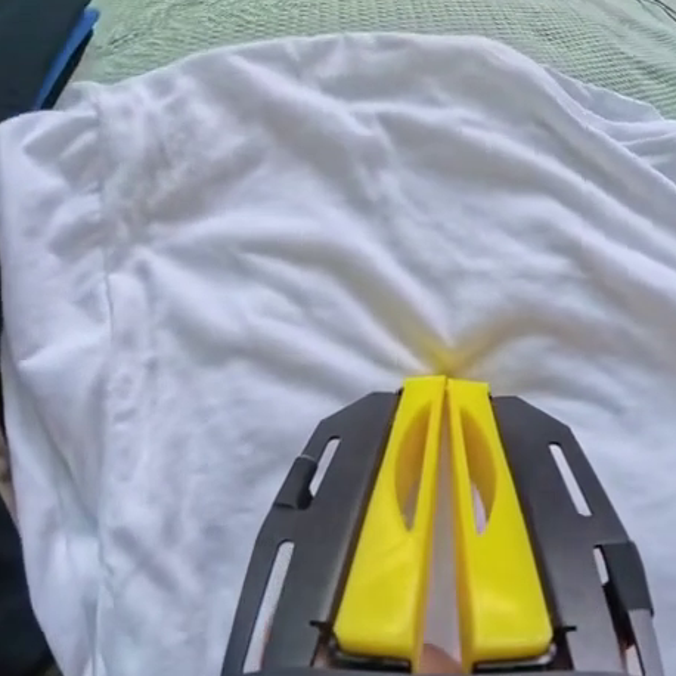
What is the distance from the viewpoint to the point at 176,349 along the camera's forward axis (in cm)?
18.9

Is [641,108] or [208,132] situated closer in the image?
[208,132]

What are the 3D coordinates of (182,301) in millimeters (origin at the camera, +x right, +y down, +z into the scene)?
(-74, -18, 195)

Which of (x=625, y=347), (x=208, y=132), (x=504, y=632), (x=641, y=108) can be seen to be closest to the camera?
(x=504, y=632)

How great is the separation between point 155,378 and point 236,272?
61 mm

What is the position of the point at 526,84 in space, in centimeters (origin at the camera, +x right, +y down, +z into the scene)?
(10.9, -16.9, 22.6)

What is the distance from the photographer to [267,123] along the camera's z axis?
0.764 feet

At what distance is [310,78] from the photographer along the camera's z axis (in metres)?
0.248

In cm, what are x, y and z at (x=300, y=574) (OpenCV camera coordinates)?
(-0.9, 4.3, 6.9)

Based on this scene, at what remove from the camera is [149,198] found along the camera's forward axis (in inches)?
8.28

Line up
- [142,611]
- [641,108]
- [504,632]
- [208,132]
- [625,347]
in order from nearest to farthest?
1. [504,632]
2. [142,611]
3. [625,347]
4. [208,132]
5. [641,108]

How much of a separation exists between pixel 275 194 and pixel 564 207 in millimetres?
161

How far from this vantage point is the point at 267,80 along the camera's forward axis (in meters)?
0.247

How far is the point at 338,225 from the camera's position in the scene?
211 mm

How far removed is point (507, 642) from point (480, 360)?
6.06 inches

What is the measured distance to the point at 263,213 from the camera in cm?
21.1

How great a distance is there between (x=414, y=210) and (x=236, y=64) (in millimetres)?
166

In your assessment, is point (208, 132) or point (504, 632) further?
point (208, 132)

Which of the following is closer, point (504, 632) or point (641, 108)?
point (504, 632)

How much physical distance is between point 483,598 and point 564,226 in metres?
0.211

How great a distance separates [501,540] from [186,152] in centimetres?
24.0

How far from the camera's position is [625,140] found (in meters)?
0.250

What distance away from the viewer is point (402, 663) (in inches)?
2.13
